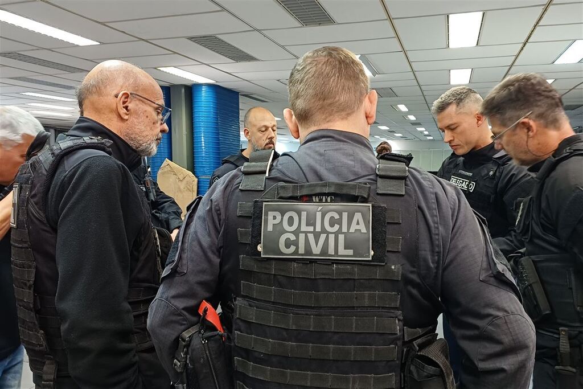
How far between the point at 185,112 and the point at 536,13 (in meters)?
5.17

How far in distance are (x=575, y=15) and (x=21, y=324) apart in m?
4.73

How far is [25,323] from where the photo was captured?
1230 millimetres

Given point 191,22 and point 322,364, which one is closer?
point 322,364

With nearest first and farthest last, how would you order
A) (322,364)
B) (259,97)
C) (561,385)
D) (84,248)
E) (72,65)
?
(322,364) → (84,248) → (561,385) → (72,65) → (259,97)

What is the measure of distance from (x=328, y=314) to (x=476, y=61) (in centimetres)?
566

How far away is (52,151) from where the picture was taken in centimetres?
122

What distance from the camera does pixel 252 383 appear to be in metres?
0.93

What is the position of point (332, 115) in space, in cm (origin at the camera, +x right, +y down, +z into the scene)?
(10, -20, 99)

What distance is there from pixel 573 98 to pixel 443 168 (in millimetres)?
7864

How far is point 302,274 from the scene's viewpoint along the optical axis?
88cm

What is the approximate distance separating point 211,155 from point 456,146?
194 inches

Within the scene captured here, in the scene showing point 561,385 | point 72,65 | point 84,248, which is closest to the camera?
point 84,248

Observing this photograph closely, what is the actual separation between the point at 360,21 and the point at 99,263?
3.55m

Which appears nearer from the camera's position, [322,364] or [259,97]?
[322,364]

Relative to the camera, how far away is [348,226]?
88 centimetres

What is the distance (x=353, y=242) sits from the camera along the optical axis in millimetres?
875

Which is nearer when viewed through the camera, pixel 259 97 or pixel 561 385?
pixel 561 385

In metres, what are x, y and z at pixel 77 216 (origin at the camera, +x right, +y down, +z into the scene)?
(-0.58, 0.06, 1.08)

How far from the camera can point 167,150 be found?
675cm

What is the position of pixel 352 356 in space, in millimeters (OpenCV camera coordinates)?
(134, 353, 865)

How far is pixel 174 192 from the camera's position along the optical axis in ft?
20.0

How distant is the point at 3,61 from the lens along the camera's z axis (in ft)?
17.2
